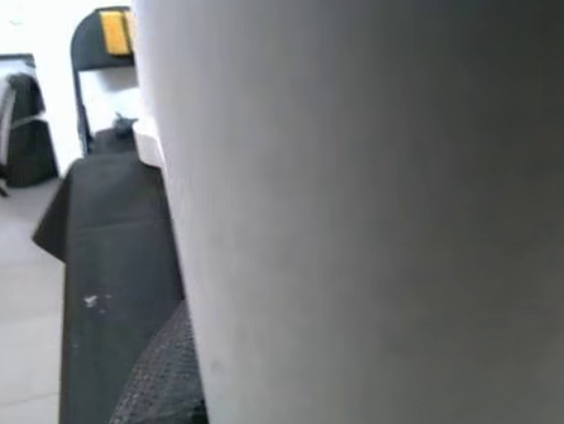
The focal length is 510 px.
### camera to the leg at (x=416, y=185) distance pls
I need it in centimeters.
4 cm

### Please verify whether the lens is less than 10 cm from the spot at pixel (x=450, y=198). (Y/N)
Y

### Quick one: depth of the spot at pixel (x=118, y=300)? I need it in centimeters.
34 cm

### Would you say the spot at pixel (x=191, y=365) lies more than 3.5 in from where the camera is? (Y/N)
N

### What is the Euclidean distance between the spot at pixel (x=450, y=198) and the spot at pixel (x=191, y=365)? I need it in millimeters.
43 mm

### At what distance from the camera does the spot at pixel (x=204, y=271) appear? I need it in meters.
0.06 m

